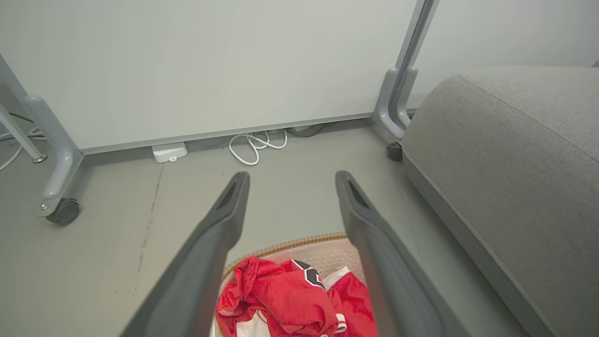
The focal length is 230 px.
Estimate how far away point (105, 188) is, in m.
0.610
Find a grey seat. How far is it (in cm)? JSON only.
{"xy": [502, 138], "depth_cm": 37.4}
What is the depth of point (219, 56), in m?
0.553
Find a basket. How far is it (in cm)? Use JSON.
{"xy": [325, 251], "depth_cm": 39.5}
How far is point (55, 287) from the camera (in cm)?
42.7
